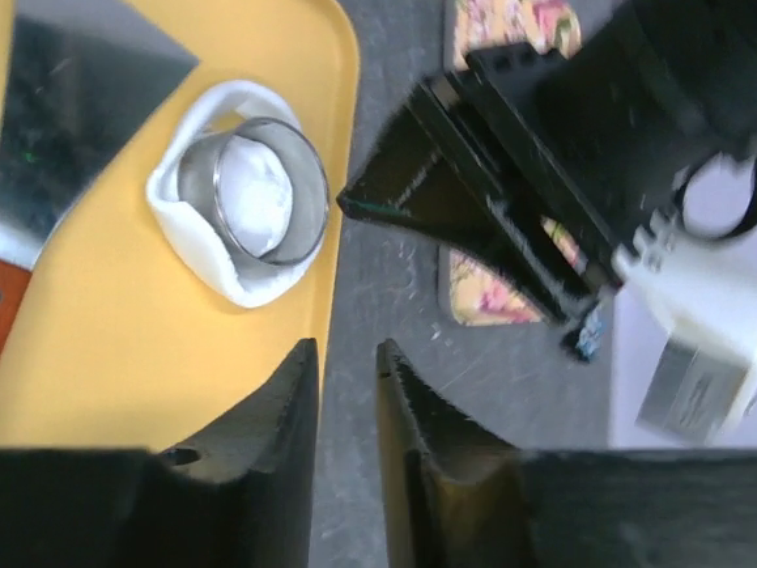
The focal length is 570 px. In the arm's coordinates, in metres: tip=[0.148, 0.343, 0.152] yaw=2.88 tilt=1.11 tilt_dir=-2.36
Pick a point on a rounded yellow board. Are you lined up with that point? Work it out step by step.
Rounded yellow board: at (134, 356)
Going straight down, the gripper lands at: (116, 325)
Error right in the image ≈ 0.008 m
Error up in the image ≈ -0.014 m
Image right, in the arm's axes = (cos(yaw), sin(yaw)) = (cos(2.88), sin(2.88)) = (-0.966, 0.259)
Image up, in the arm's axes = (-sin(yaw), cos(yaw)) = (-0.259, -0.966)
Move = error right * image right + error up * image up = 0.008 * (-0.966, 0.259) + (-0.014) * (-0.259, -0.966) = (-0.004, 0.016) m
Target = tip + move = (0.148, 0.343) + (-0.004, 0.016) = (0.144, 0.359) m
Distance to move = sqrt((-0.004)^2 + 0.016^2) = 0.016 m
Lined up (within 0.02 m)? 0.016 < 0.02, so yes
